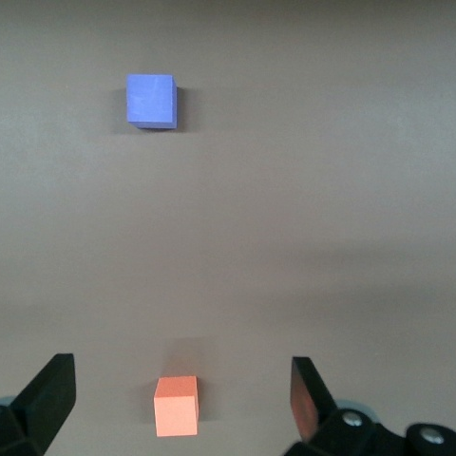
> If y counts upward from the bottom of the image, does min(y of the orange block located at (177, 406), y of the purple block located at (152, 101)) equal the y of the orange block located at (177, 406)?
yes
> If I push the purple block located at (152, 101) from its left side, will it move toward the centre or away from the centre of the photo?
toward the centre
